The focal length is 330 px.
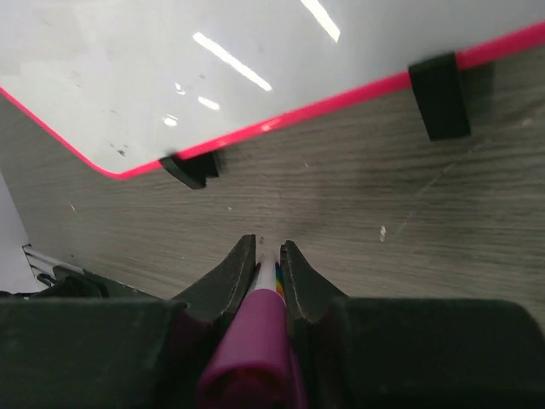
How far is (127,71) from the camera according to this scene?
0.171 metres

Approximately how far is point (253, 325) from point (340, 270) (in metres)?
0.130

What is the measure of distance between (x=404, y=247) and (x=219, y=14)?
13.2cm

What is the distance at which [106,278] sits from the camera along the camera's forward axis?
1.463 feet

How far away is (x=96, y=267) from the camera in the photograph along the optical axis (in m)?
0.458

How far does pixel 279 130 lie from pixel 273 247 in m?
0.078

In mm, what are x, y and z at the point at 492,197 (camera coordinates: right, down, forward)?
(87, -3, 131)

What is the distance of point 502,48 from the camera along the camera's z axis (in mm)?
94

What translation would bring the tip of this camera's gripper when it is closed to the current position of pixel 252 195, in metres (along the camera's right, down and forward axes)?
(-0.011, -0.024, 0.068)

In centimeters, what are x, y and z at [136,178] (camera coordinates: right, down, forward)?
(-12.7, -2.4, 30.8)

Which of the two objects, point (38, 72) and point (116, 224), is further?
point (116, 224)

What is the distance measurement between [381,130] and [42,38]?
7.08 inches

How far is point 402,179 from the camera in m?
0.152

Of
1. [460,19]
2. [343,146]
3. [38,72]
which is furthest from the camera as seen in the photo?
[38,72]

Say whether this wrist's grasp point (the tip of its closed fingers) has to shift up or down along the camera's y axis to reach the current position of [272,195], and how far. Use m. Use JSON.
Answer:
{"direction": "up", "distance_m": 0.023}

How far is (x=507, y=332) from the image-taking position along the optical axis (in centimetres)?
3.2

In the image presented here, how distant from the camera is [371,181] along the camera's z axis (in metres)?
0.161

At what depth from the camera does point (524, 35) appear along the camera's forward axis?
3.56 inches

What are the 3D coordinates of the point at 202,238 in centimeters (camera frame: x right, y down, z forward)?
(-5.8, 2.8, 27.1)

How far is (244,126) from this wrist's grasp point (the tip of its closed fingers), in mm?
56

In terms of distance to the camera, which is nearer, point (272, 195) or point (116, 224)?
point (272, 195)

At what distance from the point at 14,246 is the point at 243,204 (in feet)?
2.400

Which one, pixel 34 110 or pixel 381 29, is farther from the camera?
pixel 34 110

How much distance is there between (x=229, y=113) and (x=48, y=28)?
10.3 cm

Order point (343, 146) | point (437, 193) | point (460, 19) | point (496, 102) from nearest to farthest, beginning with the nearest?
point (460, 19) → point (496, 102) → point (437, 193) → point (343, 146)

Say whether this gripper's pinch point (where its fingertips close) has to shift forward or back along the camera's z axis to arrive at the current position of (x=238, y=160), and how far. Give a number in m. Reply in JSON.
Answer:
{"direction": "forward", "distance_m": 0.066}

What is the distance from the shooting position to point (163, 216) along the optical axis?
299mm
